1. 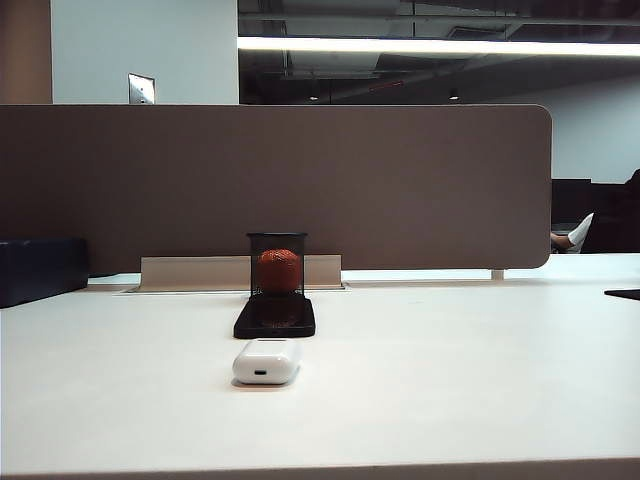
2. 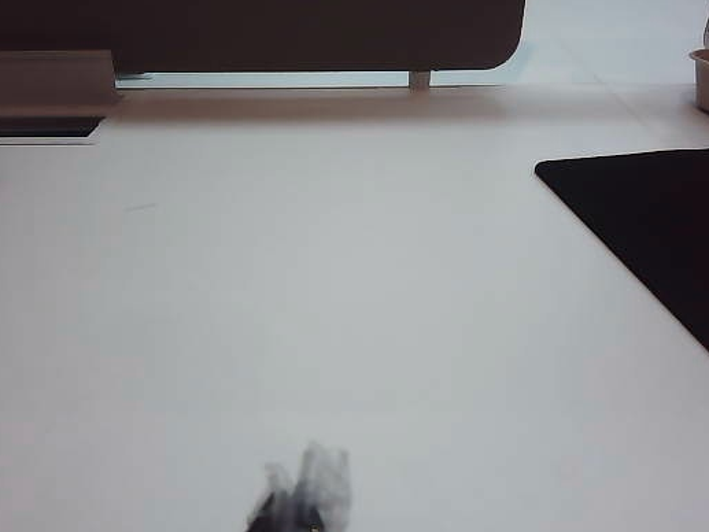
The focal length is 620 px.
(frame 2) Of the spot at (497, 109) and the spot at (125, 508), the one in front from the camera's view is the spot at (125, 508).
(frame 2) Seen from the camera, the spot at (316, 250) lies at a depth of 0.420 metres.
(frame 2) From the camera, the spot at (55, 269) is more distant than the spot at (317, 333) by 0.055 metres.
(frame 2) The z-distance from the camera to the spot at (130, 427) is 0.293 metres.
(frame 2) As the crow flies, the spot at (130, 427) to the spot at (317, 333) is 0.107 metres.
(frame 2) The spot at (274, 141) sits 0.577 metres from the camera.
